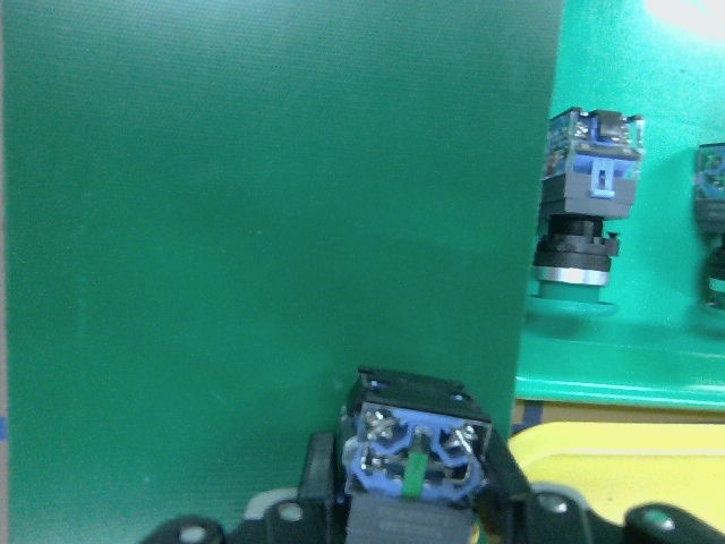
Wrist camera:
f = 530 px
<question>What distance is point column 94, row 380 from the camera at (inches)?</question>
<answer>Approx. 5.8 in</answer>
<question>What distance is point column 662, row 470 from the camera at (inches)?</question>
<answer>Approx. 10.4 in</answer>
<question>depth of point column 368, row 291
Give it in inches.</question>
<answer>Approx. 6.1 in</answer>
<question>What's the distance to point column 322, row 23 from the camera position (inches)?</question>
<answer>Approx. 5.6 in</answer>
